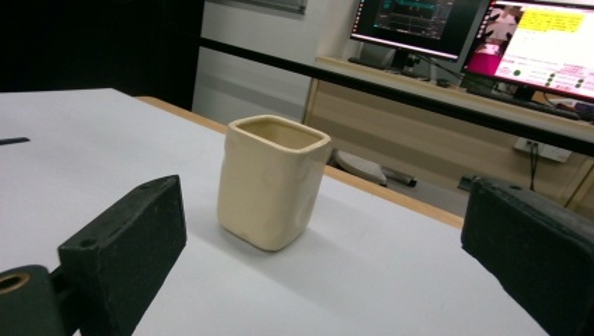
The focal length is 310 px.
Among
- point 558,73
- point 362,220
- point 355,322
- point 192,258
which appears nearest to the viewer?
point 355,322

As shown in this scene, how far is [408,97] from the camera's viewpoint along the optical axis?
1055 millimetres

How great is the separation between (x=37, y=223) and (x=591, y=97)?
184.0cm

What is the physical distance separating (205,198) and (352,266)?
178mm

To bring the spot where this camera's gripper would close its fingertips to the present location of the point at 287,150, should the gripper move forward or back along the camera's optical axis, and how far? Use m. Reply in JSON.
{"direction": "forward", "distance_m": 0.128}

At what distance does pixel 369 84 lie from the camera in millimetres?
1108

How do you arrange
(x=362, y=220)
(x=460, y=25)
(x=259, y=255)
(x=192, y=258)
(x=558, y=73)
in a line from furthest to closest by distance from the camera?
(x=460, y=25) > (x=558, y=73) > (x=362, y=220) > (x=259, y=255) > (x=192, y=258)

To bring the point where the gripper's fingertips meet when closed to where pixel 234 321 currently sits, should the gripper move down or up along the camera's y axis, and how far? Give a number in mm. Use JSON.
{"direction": "down", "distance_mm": 100}

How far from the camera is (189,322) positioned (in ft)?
0.666

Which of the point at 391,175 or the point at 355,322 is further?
the point at 391,175

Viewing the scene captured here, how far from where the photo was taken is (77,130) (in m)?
0.437

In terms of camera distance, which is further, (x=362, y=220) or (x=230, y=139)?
(x=362, y=220)

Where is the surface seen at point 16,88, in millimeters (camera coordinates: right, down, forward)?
(-997, -281, 1077)

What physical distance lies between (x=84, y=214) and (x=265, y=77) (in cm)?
141.9

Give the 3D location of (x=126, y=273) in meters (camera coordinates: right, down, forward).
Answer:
(-0.036, 0.022, 0.064)

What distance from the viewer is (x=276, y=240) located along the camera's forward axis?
0.276m

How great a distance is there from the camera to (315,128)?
1.571 meters

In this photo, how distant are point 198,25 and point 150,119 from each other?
49.63 inches

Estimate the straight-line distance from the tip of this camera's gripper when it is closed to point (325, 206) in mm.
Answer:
283

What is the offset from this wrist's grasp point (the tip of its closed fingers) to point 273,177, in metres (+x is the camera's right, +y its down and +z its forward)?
(-0.027, 0.001, 0.137)

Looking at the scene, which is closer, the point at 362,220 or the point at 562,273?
the point at 562,273

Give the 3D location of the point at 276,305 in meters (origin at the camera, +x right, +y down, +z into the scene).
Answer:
(-0.015, 0.105, 0.231)

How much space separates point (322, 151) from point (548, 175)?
1.280m

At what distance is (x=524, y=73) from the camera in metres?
1.396

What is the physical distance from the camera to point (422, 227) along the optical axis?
0.394 m

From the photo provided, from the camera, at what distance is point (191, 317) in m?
0.207

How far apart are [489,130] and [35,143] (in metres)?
1.381
